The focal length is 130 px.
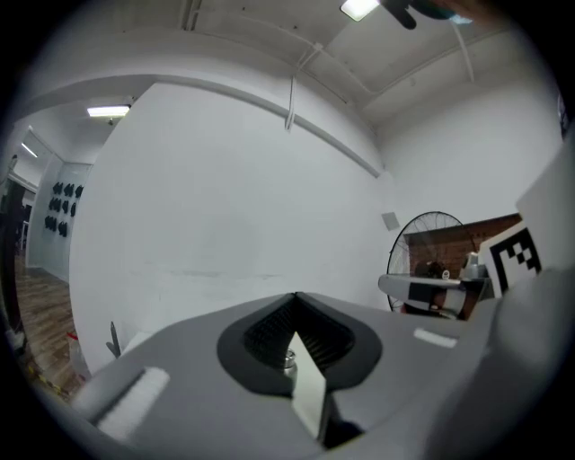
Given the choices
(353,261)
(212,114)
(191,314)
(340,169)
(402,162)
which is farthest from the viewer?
(402,162)

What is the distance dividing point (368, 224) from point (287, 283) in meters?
0.93

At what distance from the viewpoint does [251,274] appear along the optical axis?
0.57 m

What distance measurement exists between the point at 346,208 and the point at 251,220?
727 mm

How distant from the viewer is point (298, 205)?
76.2 centimetres

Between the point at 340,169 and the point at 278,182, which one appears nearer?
the point at 278,182

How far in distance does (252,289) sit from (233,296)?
0.298 feet

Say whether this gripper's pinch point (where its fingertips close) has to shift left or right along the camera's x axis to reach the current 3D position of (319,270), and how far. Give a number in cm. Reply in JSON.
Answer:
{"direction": "right", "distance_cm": 16.7}

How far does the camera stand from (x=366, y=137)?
1423 millimetres

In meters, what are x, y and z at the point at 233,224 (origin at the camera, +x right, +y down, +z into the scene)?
(-0.246, -0.022, 0.567)

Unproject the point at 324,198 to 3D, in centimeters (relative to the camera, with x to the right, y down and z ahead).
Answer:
(23.8, -20.9, 88.3)

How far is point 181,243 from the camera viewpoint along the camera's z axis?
0.45 meters

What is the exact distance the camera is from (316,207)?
0.83 m

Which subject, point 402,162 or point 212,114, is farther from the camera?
point 402,162

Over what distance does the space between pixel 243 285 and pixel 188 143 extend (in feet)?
2.37

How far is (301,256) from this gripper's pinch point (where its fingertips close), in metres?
0.62

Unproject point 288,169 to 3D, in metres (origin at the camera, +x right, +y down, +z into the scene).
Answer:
(-0.003, -0.359, 0.773)

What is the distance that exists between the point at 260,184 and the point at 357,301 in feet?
3.44

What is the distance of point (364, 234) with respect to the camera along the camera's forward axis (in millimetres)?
1065

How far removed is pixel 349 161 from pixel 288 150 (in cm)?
70.8

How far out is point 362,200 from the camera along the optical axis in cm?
113.9

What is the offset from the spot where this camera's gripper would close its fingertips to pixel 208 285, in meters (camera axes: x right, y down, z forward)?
(-0.331, 0.173, 0.366)

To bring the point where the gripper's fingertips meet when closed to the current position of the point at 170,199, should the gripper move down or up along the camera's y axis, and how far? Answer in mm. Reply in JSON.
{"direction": "up", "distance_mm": 177}

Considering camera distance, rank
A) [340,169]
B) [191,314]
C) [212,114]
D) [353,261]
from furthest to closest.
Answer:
[340,169] → [353,261] → [212,114] → [191,314]

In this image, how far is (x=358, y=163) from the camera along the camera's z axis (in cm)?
124.2

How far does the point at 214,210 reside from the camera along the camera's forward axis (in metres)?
0.53

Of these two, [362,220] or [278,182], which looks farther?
[362,220]
